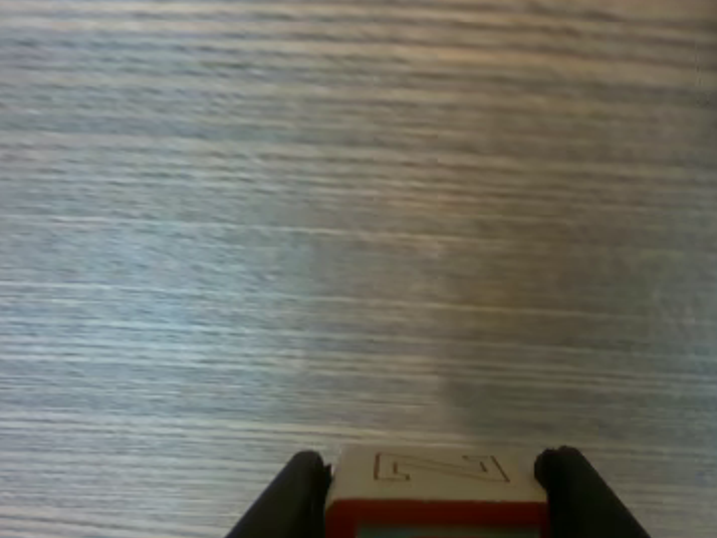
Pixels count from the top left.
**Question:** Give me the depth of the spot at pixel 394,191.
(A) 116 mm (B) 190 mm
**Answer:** (A)

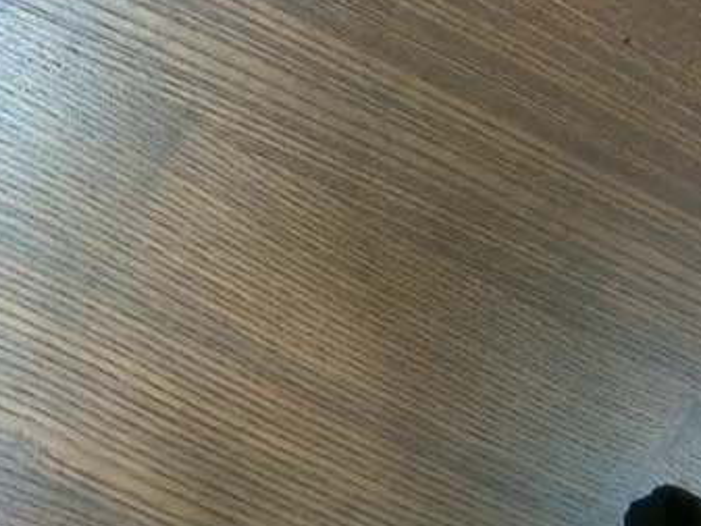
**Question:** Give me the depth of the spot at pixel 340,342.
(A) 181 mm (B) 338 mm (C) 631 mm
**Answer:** (A)

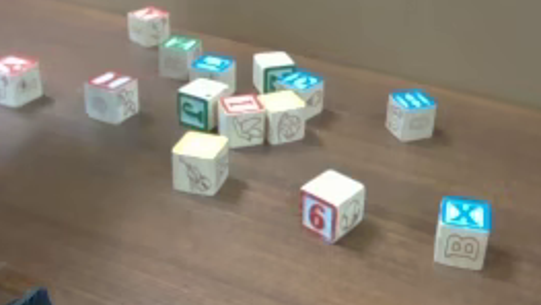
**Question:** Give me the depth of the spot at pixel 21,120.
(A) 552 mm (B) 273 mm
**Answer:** (A)

